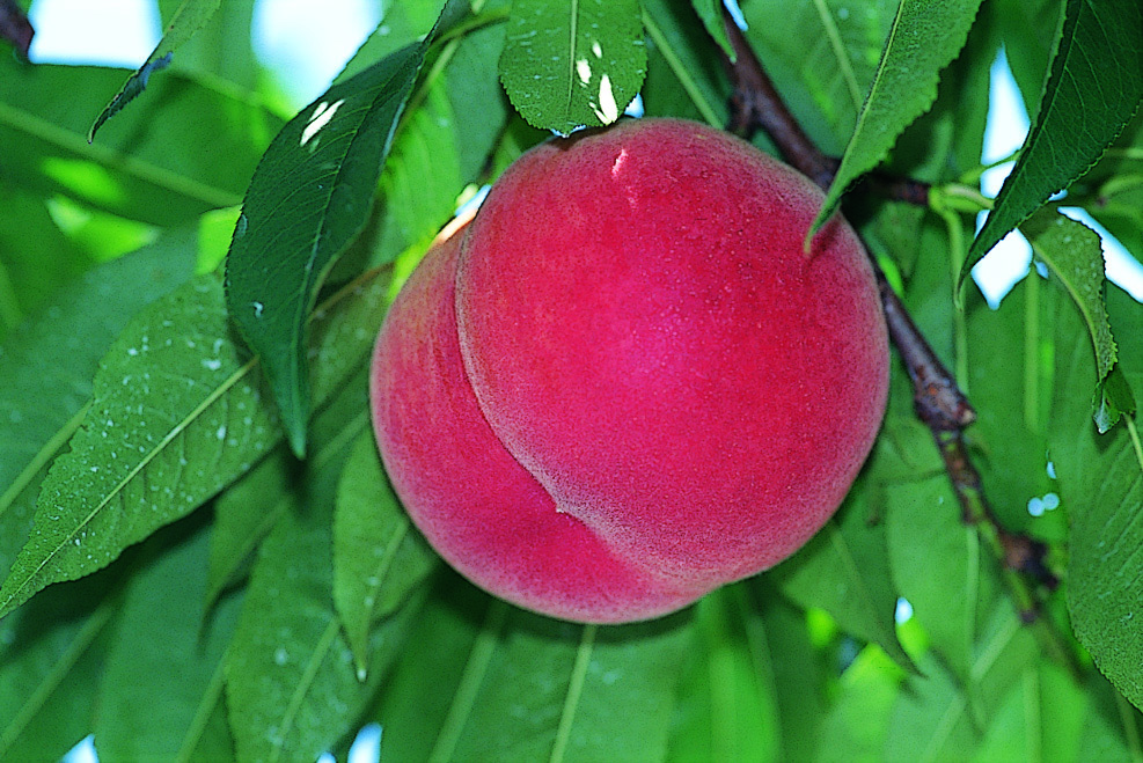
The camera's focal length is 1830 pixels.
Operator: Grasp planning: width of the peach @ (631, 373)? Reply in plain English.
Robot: 7.5 centimeters wide.
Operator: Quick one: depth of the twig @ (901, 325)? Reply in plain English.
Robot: About 30.9 centimeters.
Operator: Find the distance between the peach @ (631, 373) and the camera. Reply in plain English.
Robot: It's about 25.2 centimeters away.
